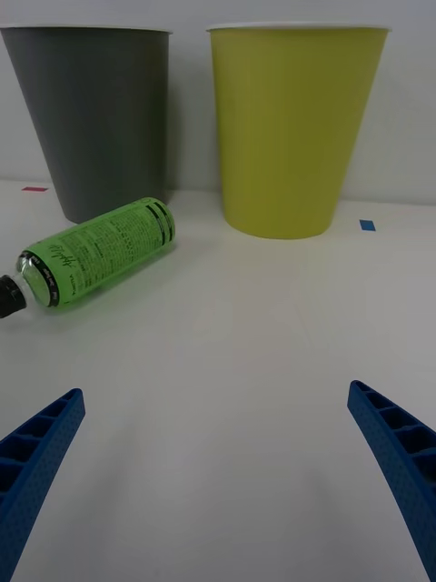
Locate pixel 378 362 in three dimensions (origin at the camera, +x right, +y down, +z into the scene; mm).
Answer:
(131, 57, 287)

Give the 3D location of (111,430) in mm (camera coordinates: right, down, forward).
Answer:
(-69, 91, 234)

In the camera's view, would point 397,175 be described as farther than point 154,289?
Yes

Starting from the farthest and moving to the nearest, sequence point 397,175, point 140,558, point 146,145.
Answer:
1. point 397,175
2. point 146,145
3. point 140,558

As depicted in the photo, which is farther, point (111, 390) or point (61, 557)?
point (111, 390)

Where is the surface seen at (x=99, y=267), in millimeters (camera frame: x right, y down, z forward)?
(-111, -23, 336)

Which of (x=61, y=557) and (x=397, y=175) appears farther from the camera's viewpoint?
(x=397, y=175)

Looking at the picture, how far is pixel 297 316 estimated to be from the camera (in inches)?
13.20

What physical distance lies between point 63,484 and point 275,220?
1.186ft

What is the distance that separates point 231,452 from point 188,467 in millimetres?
28

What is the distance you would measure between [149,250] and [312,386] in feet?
0.731

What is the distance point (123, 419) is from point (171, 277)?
0.181m

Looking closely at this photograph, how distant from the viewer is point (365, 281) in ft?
1.269

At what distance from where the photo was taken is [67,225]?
0.506 metres

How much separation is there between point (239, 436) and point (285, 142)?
315 mm

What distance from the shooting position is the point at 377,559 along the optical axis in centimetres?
17.5

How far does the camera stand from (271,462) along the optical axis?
0.216m

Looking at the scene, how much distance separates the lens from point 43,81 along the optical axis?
388 mm

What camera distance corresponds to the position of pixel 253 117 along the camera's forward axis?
1.285 feet

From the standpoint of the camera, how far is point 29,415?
0.242m

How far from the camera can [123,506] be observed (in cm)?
19.5

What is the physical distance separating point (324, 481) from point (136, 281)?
26.0cm

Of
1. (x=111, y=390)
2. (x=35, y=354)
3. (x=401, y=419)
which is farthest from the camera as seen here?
(x=35, y=354)
